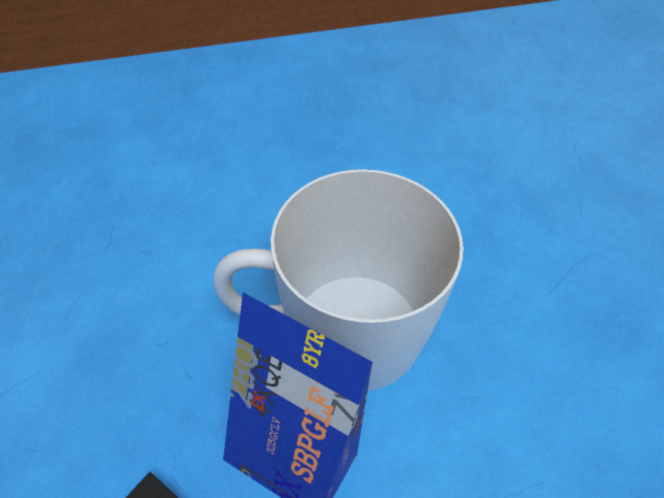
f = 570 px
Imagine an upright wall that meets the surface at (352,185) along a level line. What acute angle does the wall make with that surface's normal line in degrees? 89°.
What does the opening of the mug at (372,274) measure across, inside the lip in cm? 9.3 cm.
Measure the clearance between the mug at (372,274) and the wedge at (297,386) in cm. 2.0 cm.
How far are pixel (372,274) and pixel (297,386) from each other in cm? 14.2 cm.
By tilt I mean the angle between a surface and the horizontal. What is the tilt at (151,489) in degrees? 0°.
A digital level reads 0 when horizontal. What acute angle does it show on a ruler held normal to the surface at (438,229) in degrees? 2°.
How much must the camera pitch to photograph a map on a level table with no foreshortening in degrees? 37°.
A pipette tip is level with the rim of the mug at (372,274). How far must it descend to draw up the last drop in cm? 9.4 cm.
